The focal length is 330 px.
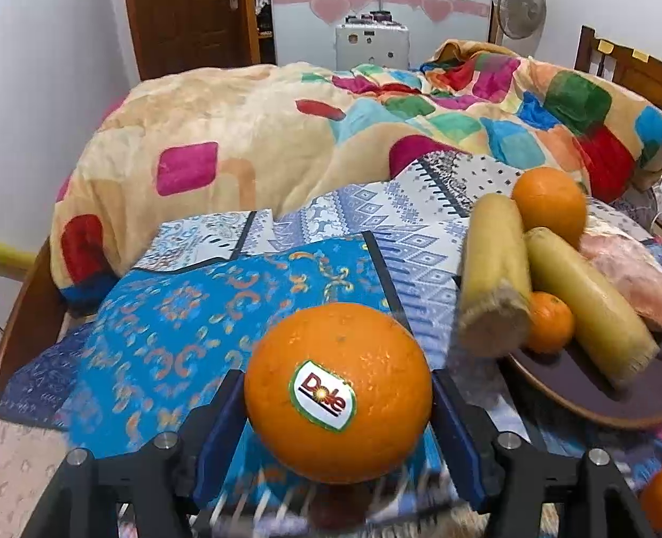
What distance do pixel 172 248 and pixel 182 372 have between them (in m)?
0.190

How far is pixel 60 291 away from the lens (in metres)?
0.408

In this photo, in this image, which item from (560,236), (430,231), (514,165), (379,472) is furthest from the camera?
(514,165)

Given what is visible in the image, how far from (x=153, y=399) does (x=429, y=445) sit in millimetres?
144

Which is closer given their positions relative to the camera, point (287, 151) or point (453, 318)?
point (453, 318)

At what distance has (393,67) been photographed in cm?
139.6

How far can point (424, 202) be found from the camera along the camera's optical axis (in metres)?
0.333

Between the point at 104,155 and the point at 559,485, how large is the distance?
625mm

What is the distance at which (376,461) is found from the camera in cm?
8.3

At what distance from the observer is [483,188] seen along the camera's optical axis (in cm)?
33.8

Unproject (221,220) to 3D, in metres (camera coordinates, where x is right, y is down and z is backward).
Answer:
(-0.117, -0.052, -0.335)

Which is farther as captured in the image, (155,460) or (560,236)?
(560,236)

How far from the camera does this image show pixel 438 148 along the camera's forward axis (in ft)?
1.186

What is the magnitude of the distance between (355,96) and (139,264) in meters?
0.537

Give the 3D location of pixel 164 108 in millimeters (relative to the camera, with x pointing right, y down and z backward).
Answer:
(-290, -283, -470)

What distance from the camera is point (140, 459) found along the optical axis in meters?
0.061

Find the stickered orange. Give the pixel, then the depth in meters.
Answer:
(337, 401), 0.083 meters

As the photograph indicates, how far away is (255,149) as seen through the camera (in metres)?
0.409
